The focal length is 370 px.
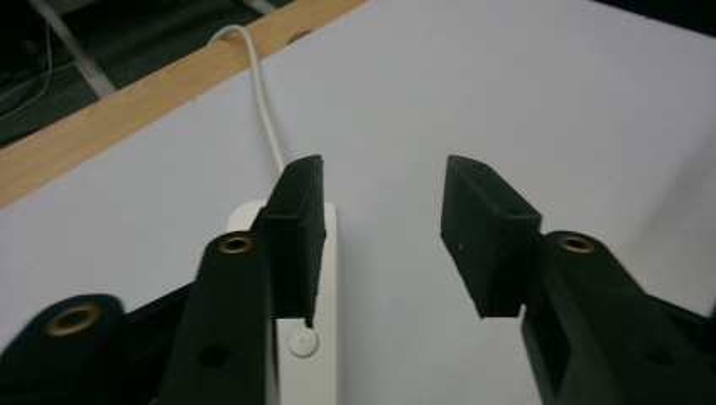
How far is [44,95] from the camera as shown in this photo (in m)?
1.324

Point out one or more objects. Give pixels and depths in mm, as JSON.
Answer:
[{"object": "strip", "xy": [313, 343], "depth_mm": 185}]

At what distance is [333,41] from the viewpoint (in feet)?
1.276

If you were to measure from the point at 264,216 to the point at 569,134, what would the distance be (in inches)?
11.70

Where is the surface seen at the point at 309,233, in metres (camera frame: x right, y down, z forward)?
(-0.011, 0.007, 0.086)

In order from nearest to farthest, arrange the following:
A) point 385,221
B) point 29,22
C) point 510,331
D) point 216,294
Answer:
point 216,294 → point 510,331 → point 385,221 → point 29,22

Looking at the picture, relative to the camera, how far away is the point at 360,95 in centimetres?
33.6

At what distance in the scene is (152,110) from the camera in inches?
13.77

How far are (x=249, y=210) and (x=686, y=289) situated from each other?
27.3 cm

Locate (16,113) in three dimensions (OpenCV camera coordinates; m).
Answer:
(-1.198, -0.312, 1.275)

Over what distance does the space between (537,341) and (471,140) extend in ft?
0.803

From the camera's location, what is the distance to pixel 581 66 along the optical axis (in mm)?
345

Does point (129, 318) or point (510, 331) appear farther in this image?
point (510, 331)

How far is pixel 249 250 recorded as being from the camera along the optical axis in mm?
74

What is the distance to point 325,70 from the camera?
360mm

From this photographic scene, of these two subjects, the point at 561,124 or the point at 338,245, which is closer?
the point at 338,245

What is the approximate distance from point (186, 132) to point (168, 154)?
0.027 metres

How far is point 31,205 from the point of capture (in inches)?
11.06
